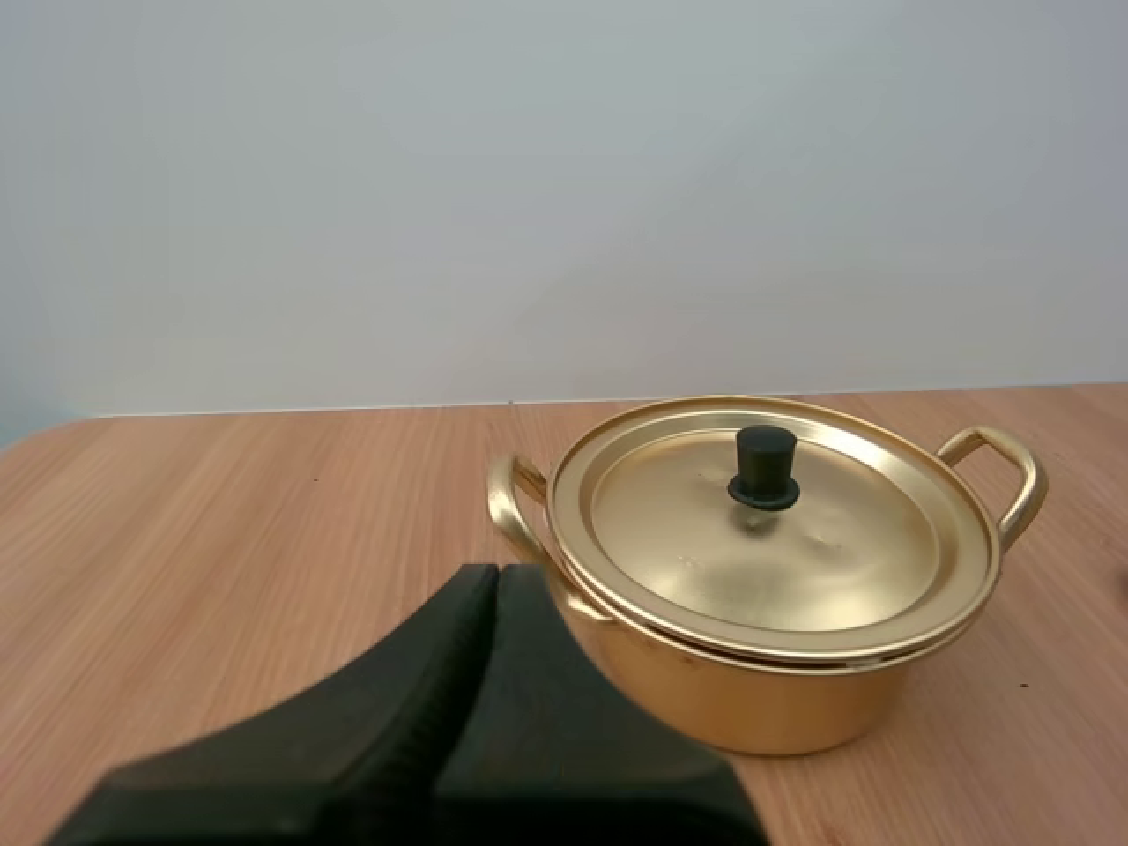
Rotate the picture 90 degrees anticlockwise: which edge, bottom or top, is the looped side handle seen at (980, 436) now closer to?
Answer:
top
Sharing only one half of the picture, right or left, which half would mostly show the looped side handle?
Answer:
right
